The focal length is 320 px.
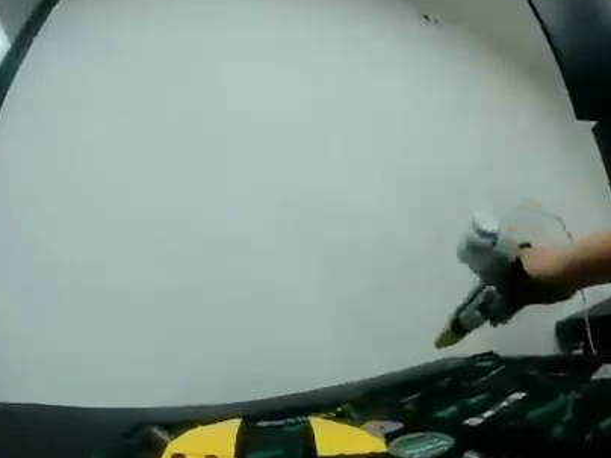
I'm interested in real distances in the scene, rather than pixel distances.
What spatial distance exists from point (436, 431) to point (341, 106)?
82.3 cm

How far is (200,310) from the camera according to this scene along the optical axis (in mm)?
575

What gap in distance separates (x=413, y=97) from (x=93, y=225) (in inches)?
39.99

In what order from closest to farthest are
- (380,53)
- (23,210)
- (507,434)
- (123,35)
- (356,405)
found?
(507,434)
(356,405)
(23,210)
(123,35)
(380,53)

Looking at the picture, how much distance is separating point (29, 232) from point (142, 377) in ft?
1.285

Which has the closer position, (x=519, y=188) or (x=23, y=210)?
(x=23, y=210)

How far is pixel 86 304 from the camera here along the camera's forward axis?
496mm

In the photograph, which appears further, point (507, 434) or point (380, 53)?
point (380, 53)

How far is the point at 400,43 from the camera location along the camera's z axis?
1.105 meters

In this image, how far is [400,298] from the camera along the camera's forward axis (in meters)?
0.745

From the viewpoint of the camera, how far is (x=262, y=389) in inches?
22.42

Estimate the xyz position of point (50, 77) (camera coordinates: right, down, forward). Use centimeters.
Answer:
(-66.2, -45.0, 59.3)

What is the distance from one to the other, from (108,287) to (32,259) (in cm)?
19.0

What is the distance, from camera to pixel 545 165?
4.345 feet

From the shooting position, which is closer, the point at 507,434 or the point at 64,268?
the point at 507,434

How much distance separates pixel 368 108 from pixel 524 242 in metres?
0.677

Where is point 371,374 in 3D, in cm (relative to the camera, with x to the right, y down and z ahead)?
(15.4, 32.1, 66.1)

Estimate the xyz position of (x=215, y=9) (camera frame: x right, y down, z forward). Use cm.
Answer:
(-26.7, -72.9, 84.0)

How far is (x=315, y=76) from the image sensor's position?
2.844 ft

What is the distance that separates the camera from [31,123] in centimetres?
54.5

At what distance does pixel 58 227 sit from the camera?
51.4 centimetres

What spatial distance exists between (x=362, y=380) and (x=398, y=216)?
41.6 centimetres

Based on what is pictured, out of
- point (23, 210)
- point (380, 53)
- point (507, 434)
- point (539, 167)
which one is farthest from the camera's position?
point (539, 167)
